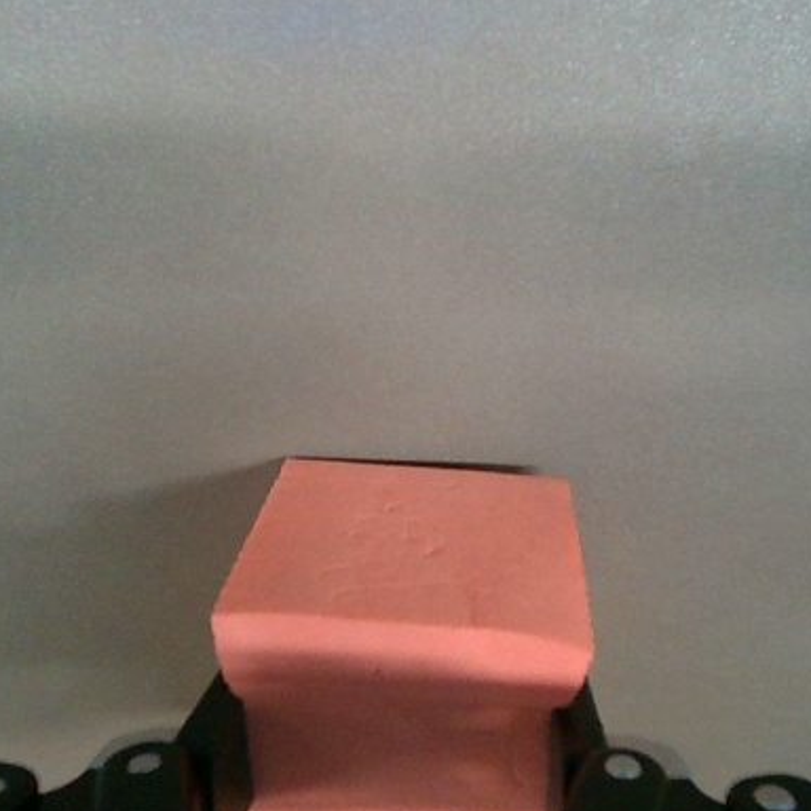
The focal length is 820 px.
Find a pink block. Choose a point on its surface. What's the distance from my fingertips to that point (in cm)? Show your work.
Where the fingertips would meet: at (405, 717), depth ~ 16.4 cm
Pink block: at (400, 621), depth ~ 12.7 cm
Forward = object depth - fingertip depth = 12.7 - 16.4 = -3.7 cm
Right of the fingertips ~ 0.2 cm
Down from the fingertips ~ -2.9 cm
Total distance = sqrt(forward**2 + right**2 + down**2) = sqrt((-3.7)**2 + 0.2**2 + (-2.9)**2) = 4.7 cm
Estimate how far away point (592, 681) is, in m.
0.214
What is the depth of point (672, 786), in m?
0.118
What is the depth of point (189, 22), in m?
0.150
